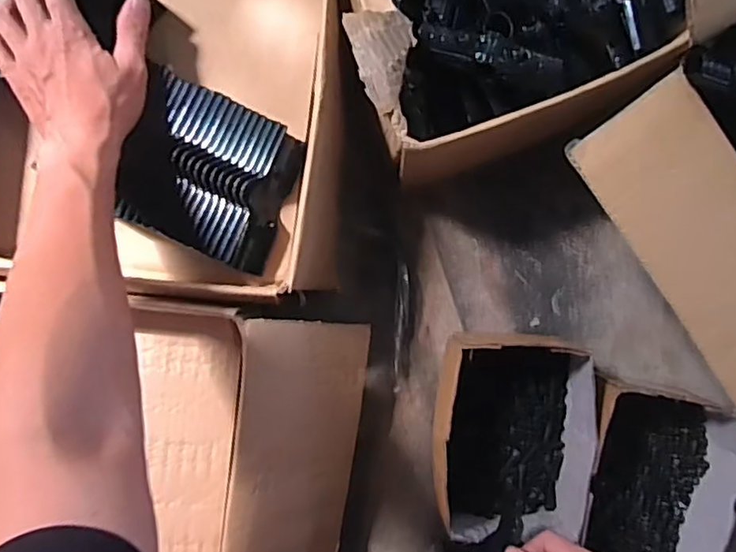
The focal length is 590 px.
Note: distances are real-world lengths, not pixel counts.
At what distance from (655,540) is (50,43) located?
734mm

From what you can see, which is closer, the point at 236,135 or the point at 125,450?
the point at 125,450

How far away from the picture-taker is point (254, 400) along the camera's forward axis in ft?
1.649

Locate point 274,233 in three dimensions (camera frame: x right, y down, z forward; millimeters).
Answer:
(-82, -38, 553)

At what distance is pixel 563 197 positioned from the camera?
2.086 feet

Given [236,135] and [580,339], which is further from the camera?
[580,339]

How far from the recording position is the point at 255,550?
51.9 cm

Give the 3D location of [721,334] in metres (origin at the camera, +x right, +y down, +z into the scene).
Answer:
(0.320, 0.053, 0.498)

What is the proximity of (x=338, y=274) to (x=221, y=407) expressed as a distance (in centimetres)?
17.8

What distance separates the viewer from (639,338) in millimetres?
642

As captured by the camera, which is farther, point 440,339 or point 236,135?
point 440,339

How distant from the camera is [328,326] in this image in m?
0.548

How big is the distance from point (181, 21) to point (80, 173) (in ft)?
0.639

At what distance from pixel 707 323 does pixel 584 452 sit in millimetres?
173

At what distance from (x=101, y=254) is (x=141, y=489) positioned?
6.47 inches

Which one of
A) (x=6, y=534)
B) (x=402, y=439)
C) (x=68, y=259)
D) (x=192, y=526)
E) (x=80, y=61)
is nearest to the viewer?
(x=6, y=534)

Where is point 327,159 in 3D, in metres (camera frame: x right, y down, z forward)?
(-0.033, -0.103, 0.538)

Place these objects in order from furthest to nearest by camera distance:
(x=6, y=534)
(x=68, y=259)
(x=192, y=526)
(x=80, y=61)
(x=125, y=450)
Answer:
(x=192, y=526) → (x=80, y=61) → (x=68, y=259) → (x=125, y=450) → (x=6, y=534)

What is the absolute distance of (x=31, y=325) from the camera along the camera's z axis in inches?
14.07

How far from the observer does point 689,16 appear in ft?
1.580

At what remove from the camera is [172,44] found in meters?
0.560

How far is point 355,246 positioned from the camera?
63.1 centimetres

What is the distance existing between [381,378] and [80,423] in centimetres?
34.6
